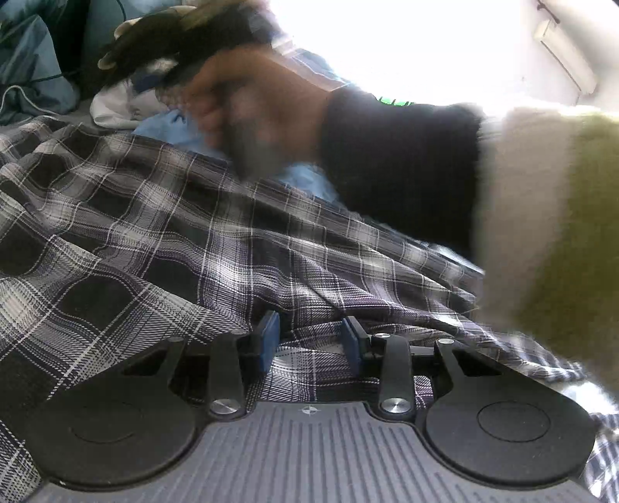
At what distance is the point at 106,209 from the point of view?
0.147 metres

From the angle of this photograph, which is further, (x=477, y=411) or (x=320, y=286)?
(x=320, y=286)

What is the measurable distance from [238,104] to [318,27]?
2.572 m

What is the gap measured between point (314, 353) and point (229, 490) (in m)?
0.098

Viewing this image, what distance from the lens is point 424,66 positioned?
2156 mm

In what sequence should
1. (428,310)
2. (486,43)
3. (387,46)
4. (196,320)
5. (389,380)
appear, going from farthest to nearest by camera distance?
(387,46)
(486,43)
(428,310)
(196,320)
(389,380)

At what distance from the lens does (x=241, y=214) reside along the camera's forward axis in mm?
224

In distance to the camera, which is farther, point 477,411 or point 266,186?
point 266,186

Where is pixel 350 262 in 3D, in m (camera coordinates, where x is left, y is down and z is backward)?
(-0.031, 0.007, -0.230)

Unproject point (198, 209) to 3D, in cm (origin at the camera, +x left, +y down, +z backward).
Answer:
(8.4, -3.3, -20.5)

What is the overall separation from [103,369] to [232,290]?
0.081 m

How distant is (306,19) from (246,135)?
253.1cm

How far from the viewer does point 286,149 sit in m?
0.174

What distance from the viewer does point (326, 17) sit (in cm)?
185.6

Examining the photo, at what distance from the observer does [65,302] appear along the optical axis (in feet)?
0.284

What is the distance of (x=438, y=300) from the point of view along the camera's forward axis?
23.8 centimetres

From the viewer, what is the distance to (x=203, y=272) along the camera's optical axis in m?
0.150

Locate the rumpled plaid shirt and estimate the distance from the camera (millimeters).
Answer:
[162, 216], 172 millimeters
